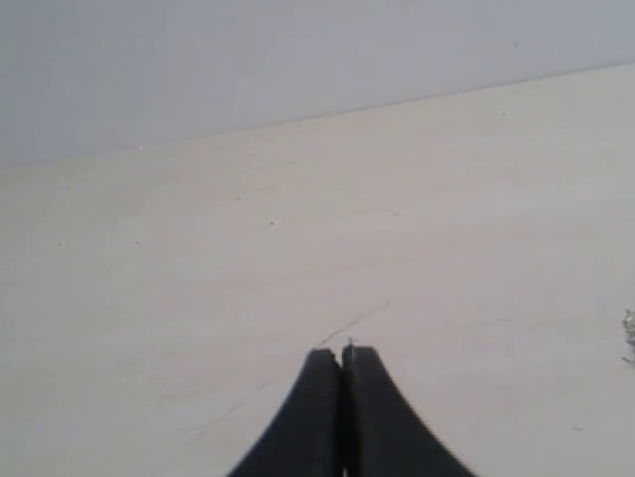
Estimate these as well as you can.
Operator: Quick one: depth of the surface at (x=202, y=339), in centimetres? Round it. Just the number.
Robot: 41
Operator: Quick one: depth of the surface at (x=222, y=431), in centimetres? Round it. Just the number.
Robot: 34
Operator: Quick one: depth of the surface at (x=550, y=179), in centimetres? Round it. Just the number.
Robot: 50
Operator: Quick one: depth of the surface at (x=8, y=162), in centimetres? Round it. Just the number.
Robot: 68
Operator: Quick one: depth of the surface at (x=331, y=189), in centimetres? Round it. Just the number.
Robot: 54
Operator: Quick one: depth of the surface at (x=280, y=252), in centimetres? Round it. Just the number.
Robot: 47
